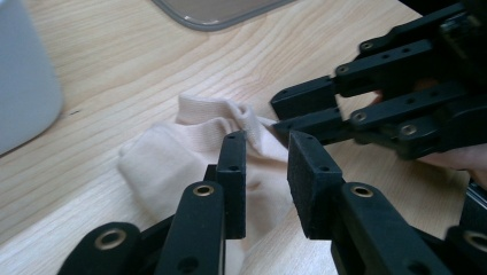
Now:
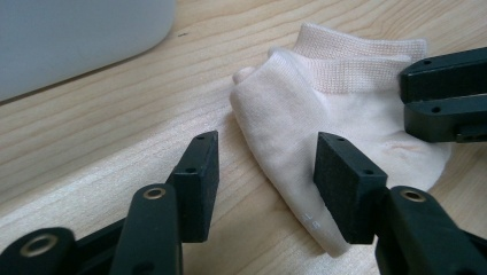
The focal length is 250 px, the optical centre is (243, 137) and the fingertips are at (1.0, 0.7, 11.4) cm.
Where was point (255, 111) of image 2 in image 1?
[140, 178]
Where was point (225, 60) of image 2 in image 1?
[117, 129]
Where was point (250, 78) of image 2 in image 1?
[131, 151]
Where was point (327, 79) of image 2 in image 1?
[202, 140]
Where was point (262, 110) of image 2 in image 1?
[146, 175]
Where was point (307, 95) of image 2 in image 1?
[183, 156]
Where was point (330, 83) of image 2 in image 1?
[204, 143]
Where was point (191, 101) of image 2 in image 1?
[85, 174]
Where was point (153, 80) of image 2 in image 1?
[46, 162]
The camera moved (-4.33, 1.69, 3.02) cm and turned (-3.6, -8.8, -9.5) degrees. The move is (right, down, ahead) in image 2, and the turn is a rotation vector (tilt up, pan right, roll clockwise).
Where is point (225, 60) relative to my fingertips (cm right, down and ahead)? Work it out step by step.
In image 1: (117, 129)
Lens distortion: small
Corrected for the turn = (117, 129) rotated by (3.6, 8.8, 9.5) degrees = (165, 98)
Disparity in x = 165 - 225 = -60 px
Pixels from centre = 165 - 243 = -78 px
Depth = (focal length × move right - pixels from centre × move ahead) / disparity = (250 × (-4.33) - (-78) × 3.02) / (-60) = (-1082.5 - (-235.56)) / (-60) = -846.94 / (-60) = 14.1 cm
Right of the camera = (x - centre x) × depth / focal length = (225 - 243) × 14.1 / 250 = -1.0 cm
Down from the camera = (y - centre y) × depth / focal length = (60 - 137) × 14.1 / 250 = -4.3 cm
From the fingertips = (right, down, depth) - fingertips = (-1.0, -4.3, 14.1) - (1.0, 0.7, 11.4) = (-2.0, -5.0, 2.7) cm
Between the fingers? no
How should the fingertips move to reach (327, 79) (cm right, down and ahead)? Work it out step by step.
In image 1: (202, 140)
Lens distortion: small
Corrected for the turn = (202, 140) rotated by (3.6, 8.8, 9.5) degrees = (242, 121)
Disparity in x = 242 - 327 = -85 px
Pixels from centre = 242 - 243 = -1 px
Depth = (focal length × move right - pixels from centre × move ahead) / disparity = (250 × (-4.33) - (-1) × 3.02) / (-85) = (-1082.5 - (-3.02)) / (-85) = -1079.48 / (-85) = 12.7 cm
Right of the camera = (x - centre x) × depth / focal length = (327 - 243) × 12.7 / 250 = 4.3 cm
Down from the camera = (y - centre y) × depth / focal length = (79 - 137) × 12.7 / 250 = -2.9 cm
From the fingertips = (right, down, depth) - fingertips = (4.3, -2.9, 12.7) - (1.0, 0.7, 11.4) = (3.3, -3.6, 1.3) cm
Between the fingers? no
